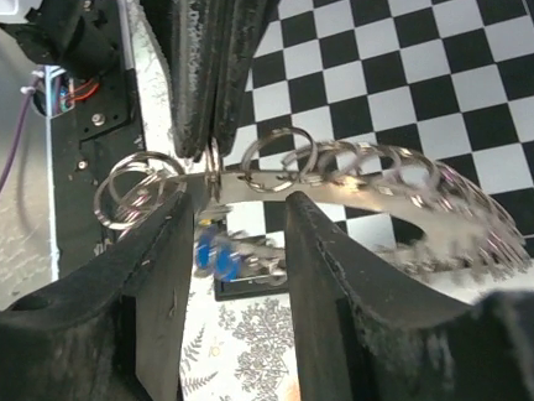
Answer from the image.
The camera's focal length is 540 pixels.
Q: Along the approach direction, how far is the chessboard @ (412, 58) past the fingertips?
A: The chessboard @ (412, 58) is 10.7 inches ahead.
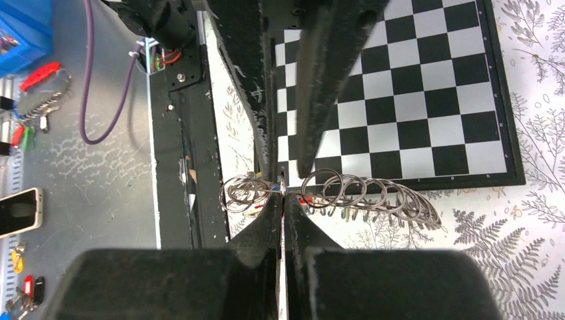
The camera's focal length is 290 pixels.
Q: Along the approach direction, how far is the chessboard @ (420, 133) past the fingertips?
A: The chessboard @ (420, 133) is 6.6 inches ahead.
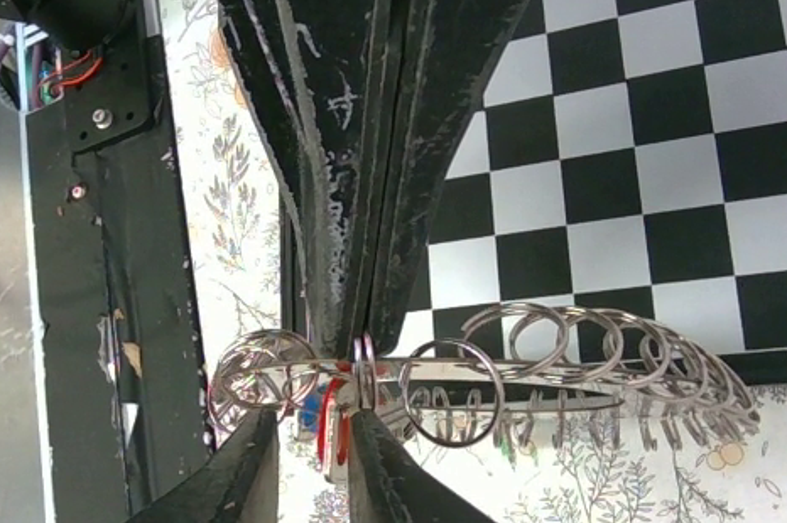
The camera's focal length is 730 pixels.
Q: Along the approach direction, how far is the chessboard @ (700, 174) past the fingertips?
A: The chessboard @ (700, 174) is 7.9 inches ahead.
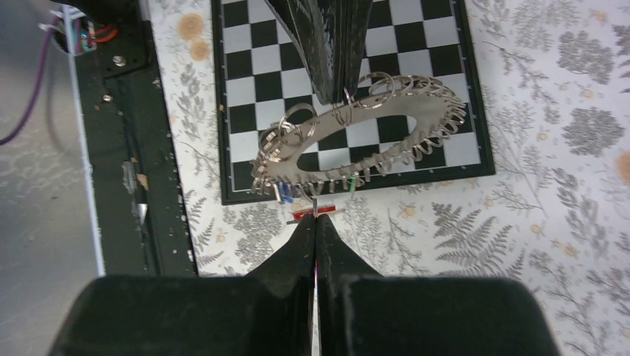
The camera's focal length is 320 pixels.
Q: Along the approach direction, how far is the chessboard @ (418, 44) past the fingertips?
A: The chessboard @ (418, 44) is 11.3 inches ahead.
